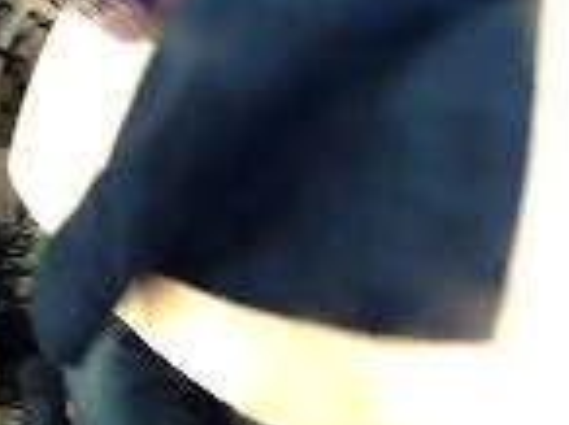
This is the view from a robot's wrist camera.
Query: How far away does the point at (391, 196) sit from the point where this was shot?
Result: Measured from the camera, the point at (391, 196) is 0.117 m away.
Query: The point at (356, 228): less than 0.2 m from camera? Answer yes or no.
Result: yes
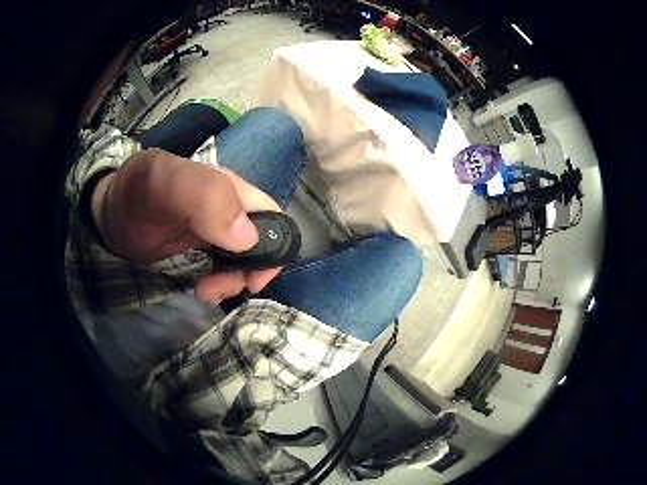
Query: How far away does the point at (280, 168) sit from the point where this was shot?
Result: Measured from the camera, the point at (280, 168) is 0.266 m away.
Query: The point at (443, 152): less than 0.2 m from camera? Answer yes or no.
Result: no
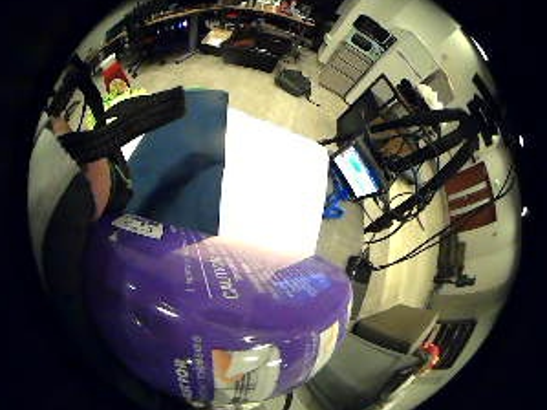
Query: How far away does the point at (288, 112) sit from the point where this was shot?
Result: Measured from the camera, the point at (288, 112) is 0.979 m away.
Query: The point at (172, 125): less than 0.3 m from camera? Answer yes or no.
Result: yes
